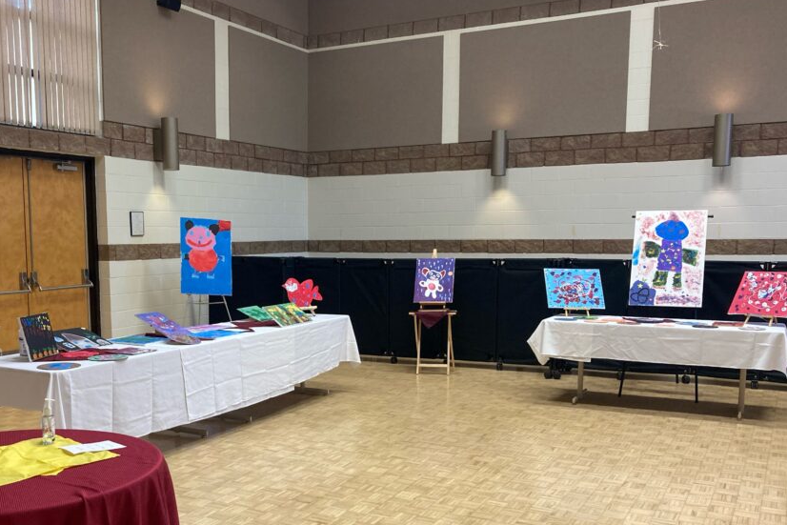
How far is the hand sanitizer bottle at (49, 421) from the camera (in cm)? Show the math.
Endpoints: (46, 398), (49, 444)
Actual span ≈ 18.3 cm
Span in the image = sqrt((49 - 46)^2 + (444 - 398)^2) = 46 px
Focal length ≈ 770 px
Depth = focal length * actual span / span in the image = 770 * 18.3 / 46 = 306.3 cm
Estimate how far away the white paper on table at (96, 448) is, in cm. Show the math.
Endpoints: (63, 450), (121, 444)
Actual span ≈ 22.1 cm
Span in the image = sqrt((121 - 63)^2 + (450 - 444)^2) = 58 px
Depth = focal length * actual span / span in the image = 770 * 22.1 / 58 = 293.4 cm
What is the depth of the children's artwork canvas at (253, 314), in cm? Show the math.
Endpoints: (236, 309), (271, 316)
Actual span ≈ 30.5 cm
Span in the image = sqrt((271 - 236)^2 + (316 - 309)^2) = 36 px
Depth = focal length * actual span / span in the image = 770 * 30.5 / 36 = 652.4 cm
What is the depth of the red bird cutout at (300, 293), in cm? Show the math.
Endpoints: (286, 293), (320, 293)
Actual span ≈ 32.7 cm
Span in the image = 320 - 286 = 34 px
Depth = focal length * actual span / span in the image = 770 * 32.7 / 34 = 740.6 cm
